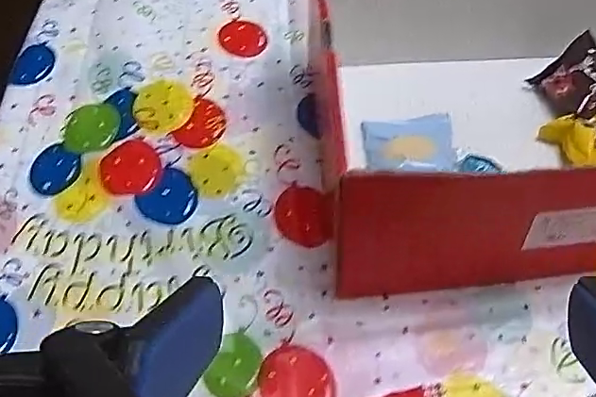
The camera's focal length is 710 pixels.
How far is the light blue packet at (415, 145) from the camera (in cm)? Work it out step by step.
Actual size ≈ 6.0 cm
Edges: (364, 151), (452, 141)
Size in pixels = √((452 - 364)² + (151 - 141)²) = 89 px
Distance from the camera = focal length × actual size / size in pixels = 710 × 6.0 / 89 = 47.9 cm
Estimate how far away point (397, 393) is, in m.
0.34
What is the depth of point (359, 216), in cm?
34.1
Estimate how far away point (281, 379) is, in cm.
35.5
